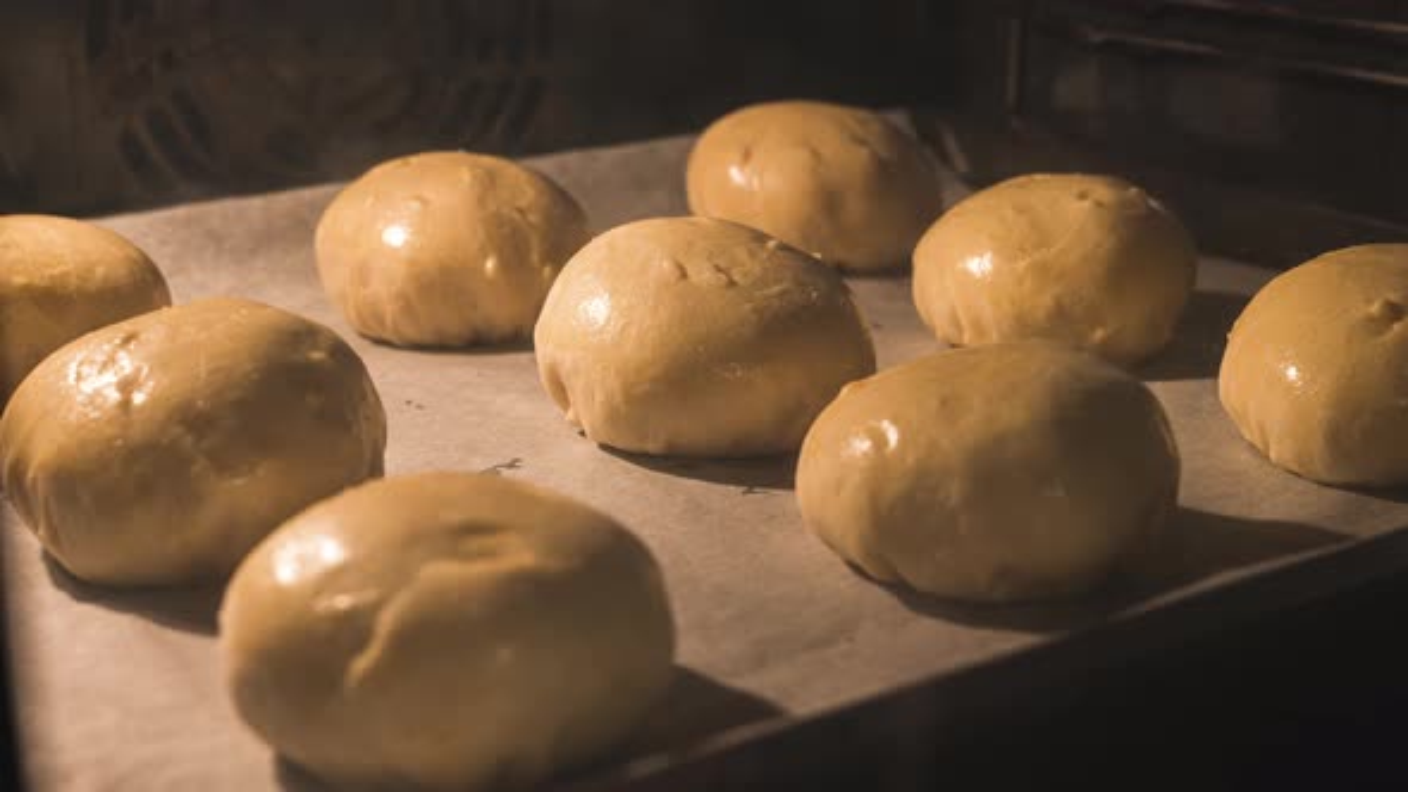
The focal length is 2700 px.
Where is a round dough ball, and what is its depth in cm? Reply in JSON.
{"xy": [989, 471], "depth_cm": 58.9}
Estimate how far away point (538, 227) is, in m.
0.763
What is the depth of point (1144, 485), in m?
0.599
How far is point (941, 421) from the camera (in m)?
0.597
